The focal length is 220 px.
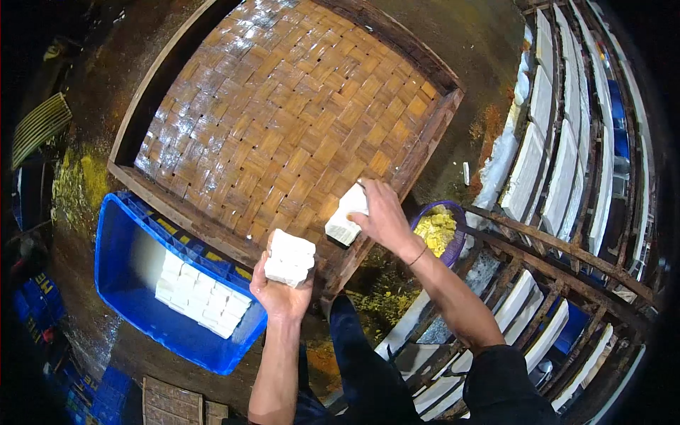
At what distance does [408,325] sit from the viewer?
48.98 inches

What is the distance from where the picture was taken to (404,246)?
32.4 cm

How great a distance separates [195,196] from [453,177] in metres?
1.129

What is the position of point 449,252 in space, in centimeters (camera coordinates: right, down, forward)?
(56.2, 19.4, 100.5)

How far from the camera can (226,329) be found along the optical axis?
0.562 m

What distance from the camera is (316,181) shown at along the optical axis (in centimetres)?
41.9

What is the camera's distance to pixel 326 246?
46.8cm

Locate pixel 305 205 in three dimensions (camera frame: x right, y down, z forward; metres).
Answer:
(-0.066, -0.018, 0.430)

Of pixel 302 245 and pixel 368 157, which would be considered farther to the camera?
pixel 368 157

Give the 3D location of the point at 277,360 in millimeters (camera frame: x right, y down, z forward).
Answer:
(-97, 227, 276)

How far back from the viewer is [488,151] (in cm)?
104.8

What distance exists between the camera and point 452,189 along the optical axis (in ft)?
3.456

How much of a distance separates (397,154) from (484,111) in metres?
1.035

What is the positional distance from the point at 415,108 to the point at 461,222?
0.731 metres

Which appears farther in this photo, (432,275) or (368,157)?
(368,157)

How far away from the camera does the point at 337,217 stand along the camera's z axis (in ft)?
1.438

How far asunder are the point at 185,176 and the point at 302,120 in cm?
26.2

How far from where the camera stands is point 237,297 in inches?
21.96

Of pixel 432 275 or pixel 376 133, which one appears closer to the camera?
pixel 432 275

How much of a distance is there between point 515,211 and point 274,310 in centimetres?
108.2

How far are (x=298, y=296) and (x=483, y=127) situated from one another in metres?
1.316
